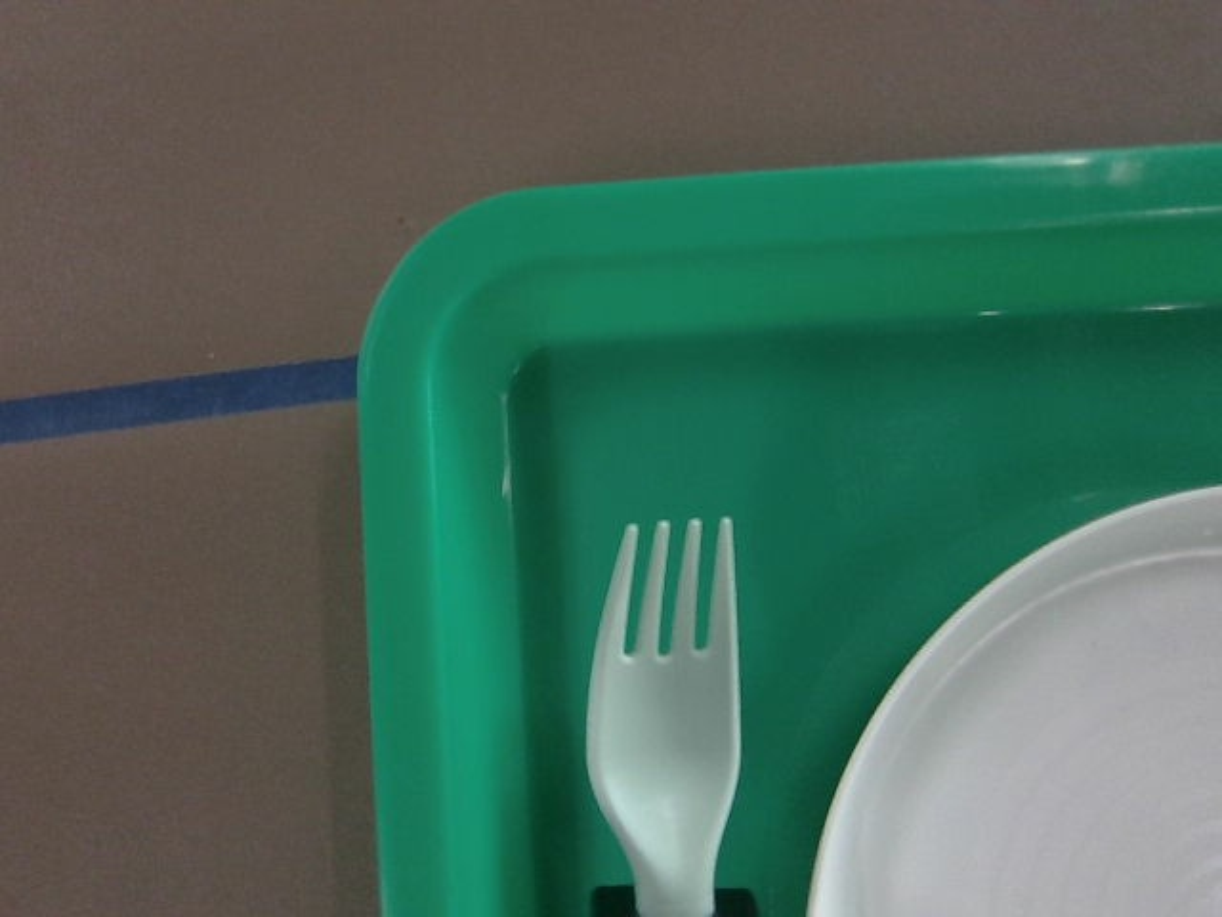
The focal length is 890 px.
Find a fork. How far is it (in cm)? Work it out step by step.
Location: (669, 709)
Opposite edges: (587, 717), (739, 717)
Apparent size = 739 − 587 = 152 px
True size ≈ 2.8 cm
Distance = focal length × true size ÷ apparent size = 890 × 2.8 ÷ 152 = 16.4 cm
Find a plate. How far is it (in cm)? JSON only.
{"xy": [1070, 747], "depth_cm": 18.1}
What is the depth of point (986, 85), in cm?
20.0
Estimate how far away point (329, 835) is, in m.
0.195
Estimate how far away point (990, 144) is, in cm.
19.9
